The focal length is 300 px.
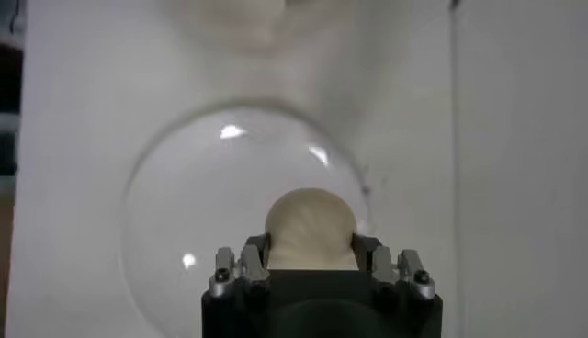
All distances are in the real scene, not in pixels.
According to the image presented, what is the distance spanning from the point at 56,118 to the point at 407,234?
0.491m

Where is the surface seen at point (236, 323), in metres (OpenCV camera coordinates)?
(-0.025, 0.063, 0.124)

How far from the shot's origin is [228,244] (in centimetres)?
39.3

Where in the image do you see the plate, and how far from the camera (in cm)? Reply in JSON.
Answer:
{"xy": [184, 211], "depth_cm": 38.4}

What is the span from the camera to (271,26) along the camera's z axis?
0.416 metres

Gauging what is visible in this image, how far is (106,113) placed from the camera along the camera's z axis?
376 mm

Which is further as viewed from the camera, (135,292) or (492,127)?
(492,127)

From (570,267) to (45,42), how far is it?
2.721ft

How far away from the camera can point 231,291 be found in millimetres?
141

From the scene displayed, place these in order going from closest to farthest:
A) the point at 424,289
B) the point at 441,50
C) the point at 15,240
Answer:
the point at 424,289
the point at 15,240
the point at 441,50

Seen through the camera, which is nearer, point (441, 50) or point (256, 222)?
point (256, 222)

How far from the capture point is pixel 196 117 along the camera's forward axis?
0.393 metres

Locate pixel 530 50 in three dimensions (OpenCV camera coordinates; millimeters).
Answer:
(383, -196, 490)

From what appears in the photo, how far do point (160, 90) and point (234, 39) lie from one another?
0.392 feet

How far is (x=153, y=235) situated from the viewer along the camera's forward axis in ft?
1.236

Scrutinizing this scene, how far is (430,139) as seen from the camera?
45.4cm

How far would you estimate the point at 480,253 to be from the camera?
17.95 inches

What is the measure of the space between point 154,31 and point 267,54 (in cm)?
14.9
